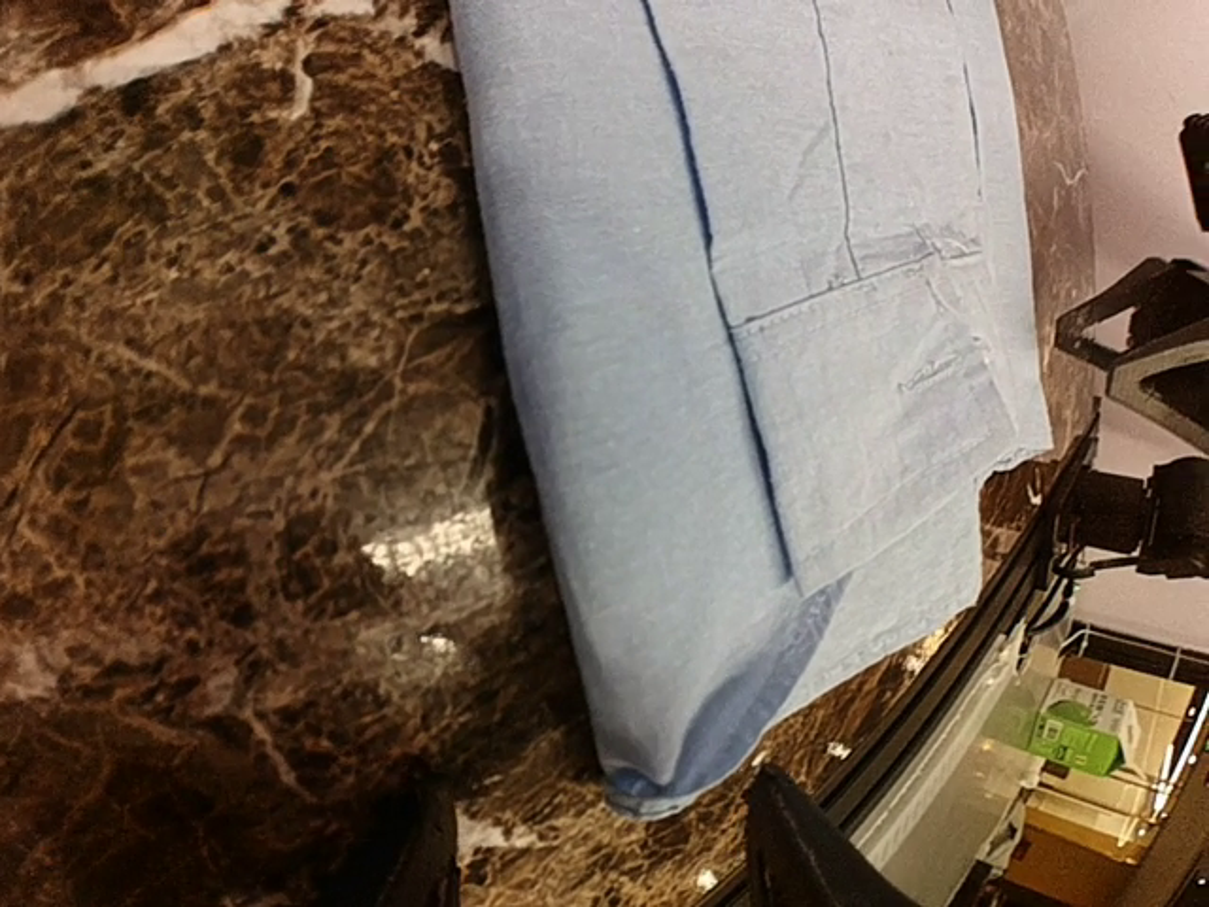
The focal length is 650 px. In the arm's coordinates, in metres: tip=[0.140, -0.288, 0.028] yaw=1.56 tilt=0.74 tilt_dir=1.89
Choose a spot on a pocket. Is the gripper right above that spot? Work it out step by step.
Pocket: at (879, 414)
Going straight down, the gripper lands at: (536, 749)
Error right in the picture ≈ 0.085 m
Error up in the picture ≈ 0.052 m
Picture right, in the arm's axes = (cos(yaw), sin(yaw)) = (cos(1.56), sin(1.56)) = (0.011, 1.000)
Picture up, in the arm's axes = (-sin(yaw), cos(yaw)) = (-1.000, 0.011)
Move = error right × picture right + error up × picture up = 0.085 × (0.011, 1.000) + 0.052 × (-1.000, 0.011) = (-0.051, 0.086) m
New position = tip + move = (0.140, -0.288) + (-0.051, 0.086) = (0.089, -0.202) m
Distance to move = √((-0.051)² + 0.086²) = 0.100 m
Lined up (within 0.02 m)? 0.100 ≥ 0.02, so no
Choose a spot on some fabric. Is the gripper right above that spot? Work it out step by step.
Fabric: at (752, 203)
Going straight down, the gripper lands at: (536, 749)
Error right in the picture ≈ 0.042 m
Error up in the picture ≈ 0.093 m
Picture right, in the arm's axes = (cos(yaw), sin(yaw)) = (cos(1.56), sin(1.56)) = (0.011, 1.000)
Picture up, in the arm's axes = (-sin(yaw), cos(yaw)) = (-1.000, 0.011)
Move = error right × picture right + error up × picture up = 0.042 × (0.011, 1.000) + 0.093 × (-1.000, 0.011) = (-0.093, 0.043) m
New position = tip + move = (0.140, -0.288) + (-0.093, 0.043) = (0.047, -0.245) m
Distance to move = √((-0.093)² + 0.043²) = 0.102 m
Lined up (within 0.02 m)? 0.102 ≥ 0.02, so no
